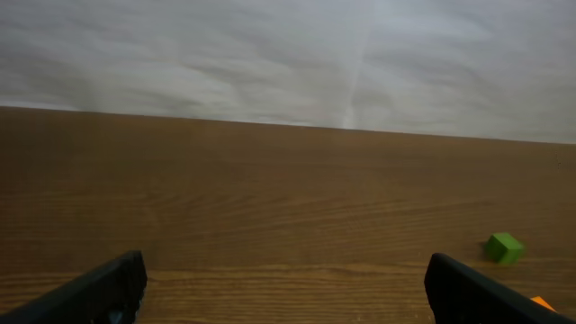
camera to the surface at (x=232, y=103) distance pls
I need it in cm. 61.0 cm
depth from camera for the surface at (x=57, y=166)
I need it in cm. 41.1 cm
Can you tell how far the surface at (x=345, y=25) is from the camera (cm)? 55.6 cm
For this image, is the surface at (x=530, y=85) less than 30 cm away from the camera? No
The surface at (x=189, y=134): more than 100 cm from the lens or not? No
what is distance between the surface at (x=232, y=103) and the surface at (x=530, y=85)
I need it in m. 0.689 m
